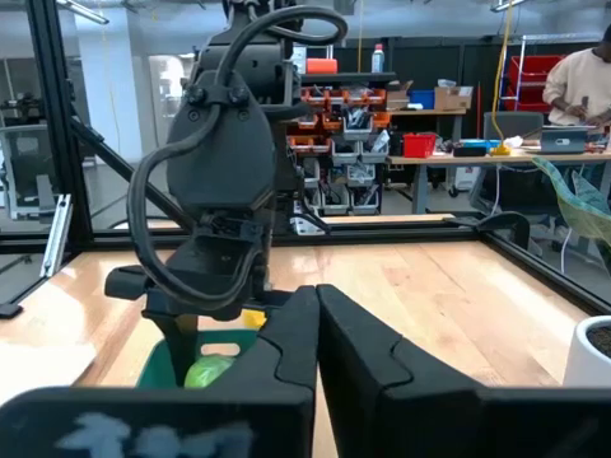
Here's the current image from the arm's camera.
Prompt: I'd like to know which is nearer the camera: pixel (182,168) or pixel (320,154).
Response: Looks like pixel (182,168).

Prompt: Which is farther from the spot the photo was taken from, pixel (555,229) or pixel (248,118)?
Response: pixel (555,229)

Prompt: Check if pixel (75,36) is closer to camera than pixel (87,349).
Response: no

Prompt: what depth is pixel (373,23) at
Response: Approximately 3.81 m.

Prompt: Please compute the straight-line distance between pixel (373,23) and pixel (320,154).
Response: Close to 2.27 m.

